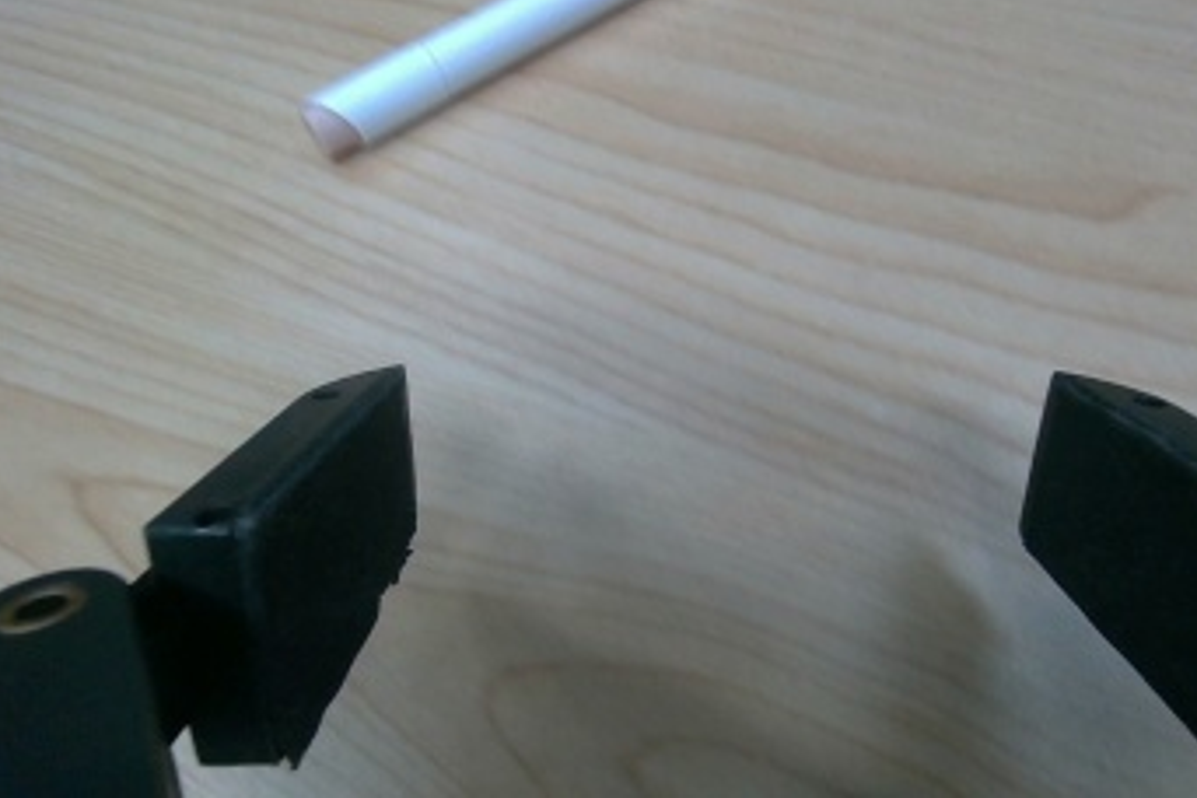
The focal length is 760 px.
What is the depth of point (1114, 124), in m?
0.153
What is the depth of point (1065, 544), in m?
0.086
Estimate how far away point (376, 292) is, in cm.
13.8
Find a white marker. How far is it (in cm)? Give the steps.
Pixel: (369, 106)
Endpoints: (487, 5), (517, 60)
Size in pixels = √((517 - 487)² + (60 - 5)²) = 63 px
Actual size ≈ 1.2 cm
Depth = focal length · actual size / size in pixels = 760 · 1.2 / 63 = 14.5 cm
